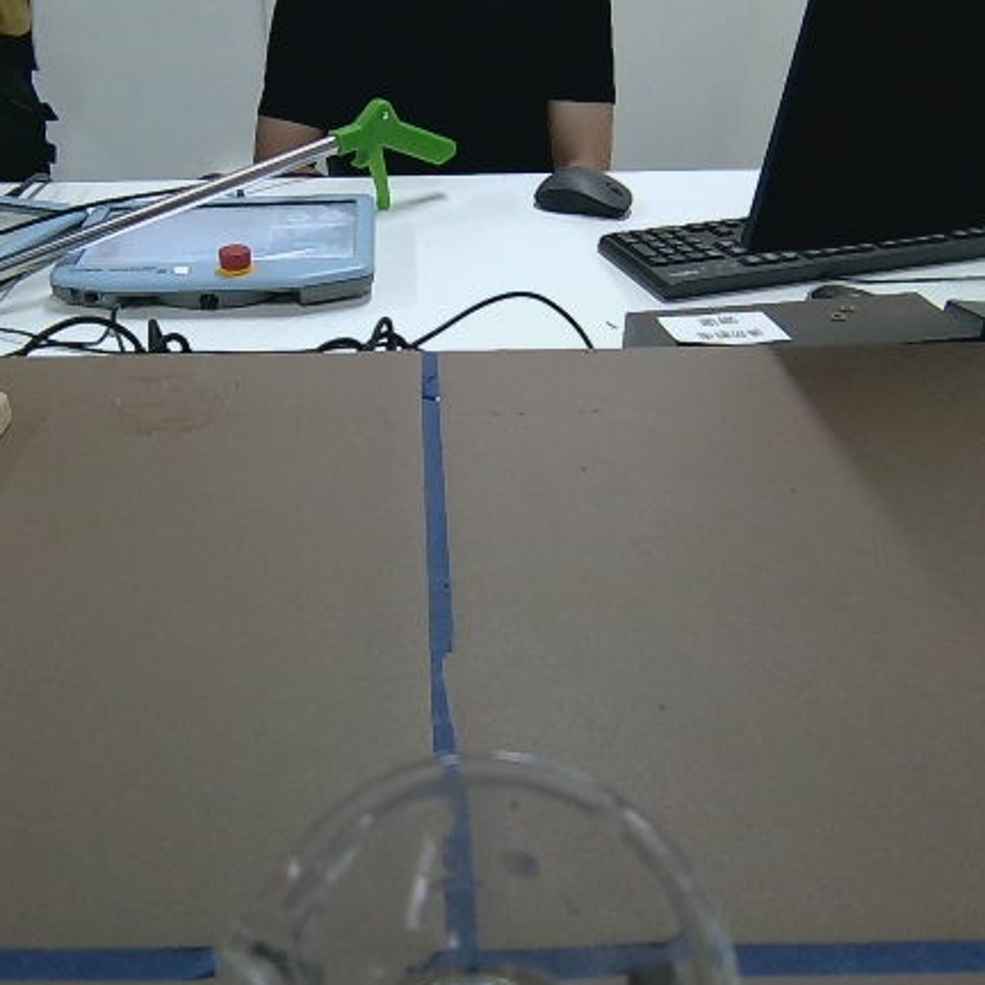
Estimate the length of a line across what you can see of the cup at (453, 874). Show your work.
Real size ≈ 12.9 cm
Endpoints: (279, 874), (692, 874)
Size in the image = 692 - 279 = 413 px
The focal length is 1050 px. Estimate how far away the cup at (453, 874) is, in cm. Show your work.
Distance = focal length × real size / size in the image = 1050 × 12.9 / 413 = 32.8 cm
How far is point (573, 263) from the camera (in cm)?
103.3
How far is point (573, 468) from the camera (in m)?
0.532
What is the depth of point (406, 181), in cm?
126.1
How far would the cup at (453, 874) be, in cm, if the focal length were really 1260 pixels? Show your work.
Distance = focal length × real size / size in the image = 1260 × 12.9 / 413 = 39.4 cm
